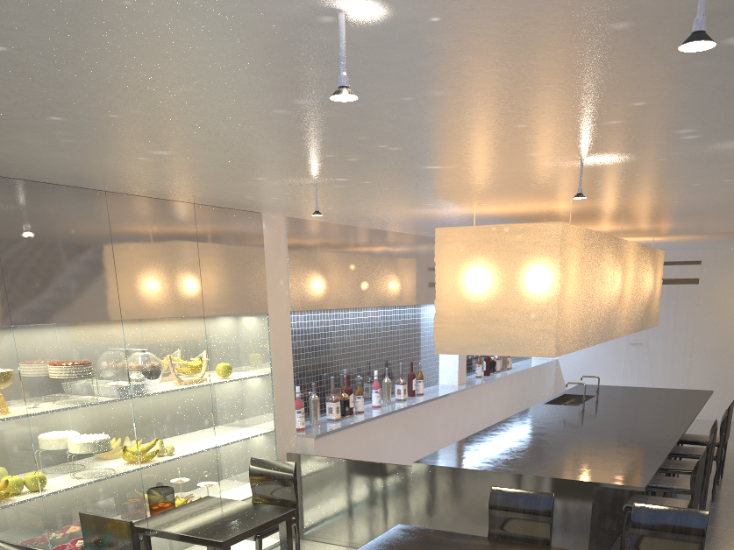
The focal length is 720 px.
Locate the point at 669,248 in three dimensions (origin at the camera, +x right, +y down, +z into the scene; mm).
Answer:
(2125, -175, 5403)

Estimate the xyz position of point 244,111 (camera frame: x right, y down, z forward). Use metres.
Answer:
(-0.19, -0.23, 1.27)

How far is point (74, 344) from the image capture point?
2012 millimetres

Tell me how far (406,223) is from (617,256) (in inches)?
35.5

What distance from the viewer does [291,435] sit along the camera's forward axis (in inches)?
113

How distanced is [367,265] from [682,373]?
3.29 m

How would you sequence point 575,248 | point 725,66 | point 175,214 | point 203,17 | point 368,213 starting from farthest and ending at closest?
point 368,213 → point 575,248 → point 175,214 → point 725,66 → point 203,17

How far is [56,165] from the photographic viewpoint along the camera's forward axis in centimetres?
176

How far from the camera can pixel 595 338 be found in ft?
9.72

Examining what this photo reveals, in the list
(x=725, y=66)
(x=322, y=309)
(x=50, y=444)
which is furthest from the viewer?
(x=322, y=309)

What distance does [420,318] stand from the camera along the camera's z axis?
4.23 m

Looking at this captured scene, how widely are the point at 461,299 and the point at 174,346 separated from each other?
97 cm

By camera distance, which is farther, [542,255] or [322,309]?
[322,309]

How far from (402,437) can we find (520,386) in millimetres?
1899

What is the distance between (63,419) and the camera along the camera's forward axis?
1.95 meters

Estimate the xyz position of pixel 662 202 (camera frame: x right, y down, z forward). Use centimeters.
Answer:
(96, -22, 255)

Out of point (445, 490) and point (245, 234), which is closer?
point (445, 490)

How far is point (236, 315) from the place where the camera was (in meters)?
2.61

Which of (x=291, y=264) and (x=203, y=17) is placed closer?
(x=203, y=17)

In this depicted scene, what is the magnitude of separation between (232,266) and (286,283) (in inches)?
12.9

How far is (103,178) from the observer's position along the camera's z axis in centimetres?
194

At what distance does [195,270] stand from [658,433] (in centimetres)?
199

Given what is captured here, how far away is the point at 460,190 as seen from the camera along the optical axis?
2.21 meters
